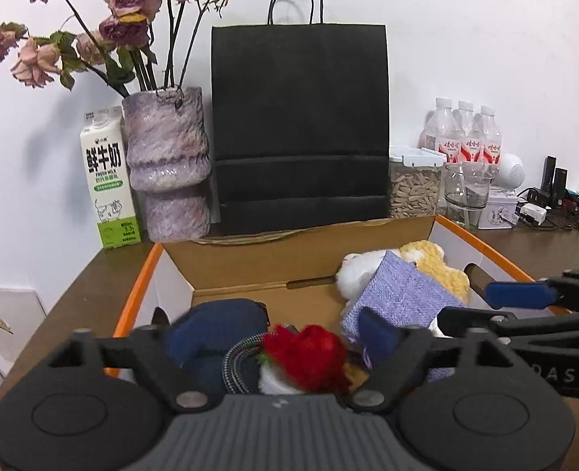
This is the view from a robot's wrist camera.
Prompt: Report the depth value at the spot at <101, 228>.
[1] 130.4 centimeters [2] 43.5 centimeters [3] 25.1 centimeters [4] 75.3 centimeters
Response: [2] 43.5 centimeters

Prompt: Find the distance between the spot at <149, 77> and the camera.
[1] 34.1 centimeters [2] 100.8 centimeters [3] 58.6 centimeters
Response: [1] 34.1 centimeters

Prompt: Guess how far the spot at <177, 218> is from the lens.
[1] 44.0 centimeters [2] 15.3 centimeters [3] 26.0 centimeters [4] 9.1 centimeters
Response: [1] 44.0 centimeters

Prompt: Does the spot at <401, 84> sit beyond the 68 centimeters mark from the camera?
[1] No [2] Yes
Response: [1] No

